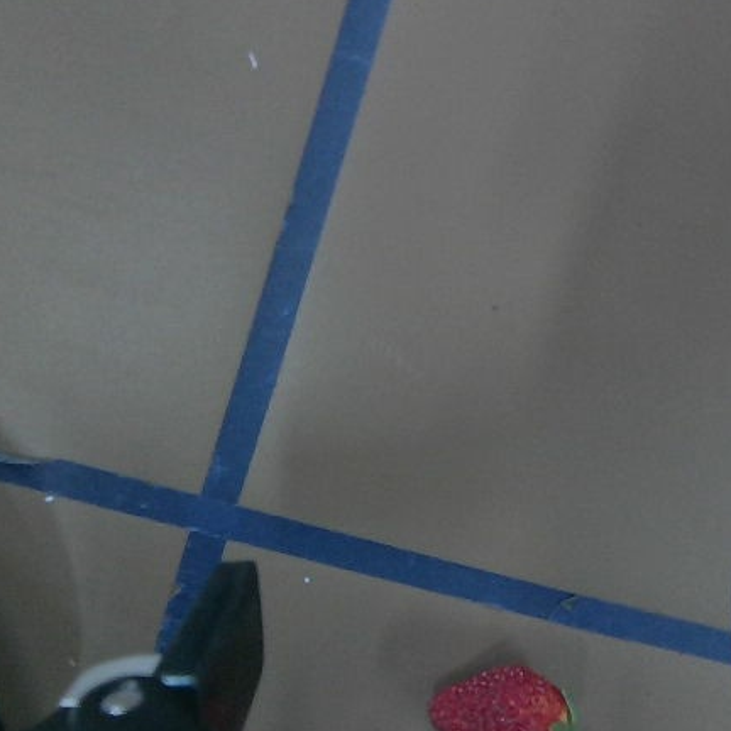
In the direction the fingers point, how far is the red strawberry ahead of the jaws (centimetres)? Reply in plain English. The remaining forward travel before the fingers are even with the red strawberry is 3.5 cm.
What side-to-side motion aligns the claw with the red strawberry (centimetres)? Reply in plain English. Taken left-right from the claw, the red strawberry is located 0.5 cm right.
